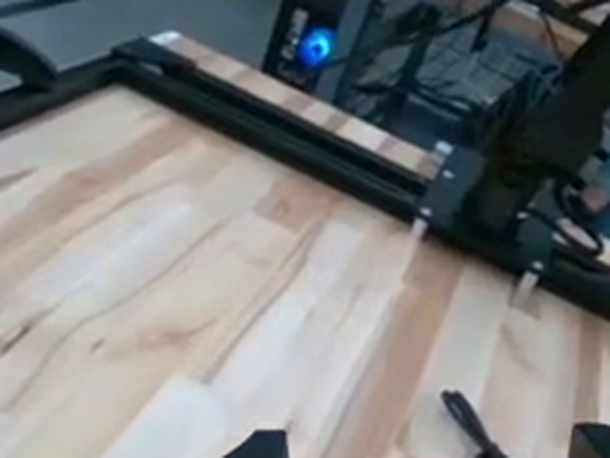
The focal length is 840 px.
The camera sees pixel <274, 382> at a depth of 50.2 cm.
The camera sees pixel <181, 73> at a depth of 83.0 cm.
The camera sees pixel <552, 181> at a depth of 76.4 cm.
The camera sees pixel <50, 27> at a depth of 311.2 cm.
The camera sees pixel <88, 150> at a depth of 67.2 cm.
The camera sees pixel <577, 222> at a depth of 77.4 cm.
